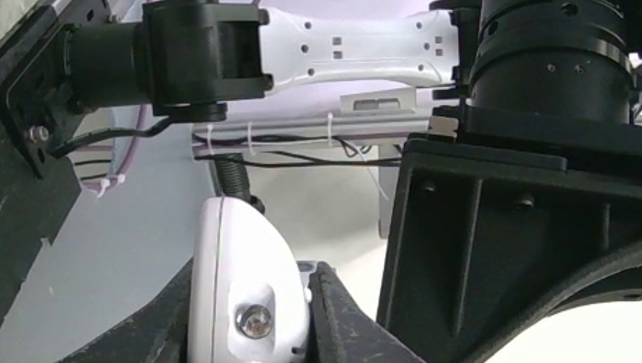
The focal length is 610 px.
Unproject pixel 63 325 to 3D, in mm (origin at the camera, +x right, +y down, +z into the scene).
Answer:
(-189, 106, 430)

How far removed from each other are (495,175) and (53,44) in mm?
357

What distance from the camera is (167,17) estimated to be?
41.4 cm

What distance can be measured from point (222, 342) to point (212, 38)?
0.35 m

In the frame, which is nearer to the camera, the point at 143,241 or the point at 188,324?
the point at 188,324

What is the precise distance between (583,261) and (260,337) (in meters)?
0.13

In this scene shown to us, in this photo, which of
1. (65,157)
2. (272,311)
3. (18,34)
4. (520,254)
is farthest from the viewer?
(65,157)

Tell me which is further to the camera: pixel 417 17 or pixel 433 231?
pixel 417 17

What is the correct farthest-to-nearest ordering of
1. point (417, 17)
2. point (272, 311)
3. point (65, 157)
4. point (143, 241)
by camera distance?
1. point (143, 241)
2. point (417, 17)
3. point (65, 157)
4. point (272, 311)

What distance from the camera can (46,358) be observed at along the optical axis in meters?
0.40

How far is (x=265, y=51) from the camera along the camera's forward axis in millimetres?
440

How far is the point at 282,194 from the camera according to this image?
1084 mm

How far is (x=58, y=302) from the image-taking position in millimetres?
426

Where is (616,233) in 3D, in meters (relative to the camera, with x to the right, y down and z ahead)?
(0.088, 0.016, 0.185)

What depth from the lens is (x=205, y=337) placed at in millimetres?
89

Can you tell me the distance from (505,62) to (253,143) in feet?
2.02

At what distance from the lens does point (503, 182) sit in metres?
0.19

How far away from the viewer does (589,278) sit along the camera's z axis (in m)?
0.18

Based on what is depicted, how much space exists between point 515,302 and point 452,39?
0.38m

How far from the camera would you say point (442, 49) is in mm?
519

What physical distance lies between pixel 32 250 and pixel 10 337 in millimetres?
60

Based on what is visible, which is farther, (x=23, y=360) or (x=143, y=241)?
(x=143, y=241)

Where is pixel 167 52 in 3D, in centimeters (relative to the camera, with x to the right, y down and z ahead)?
(-10.7, -8.9, 41.6)
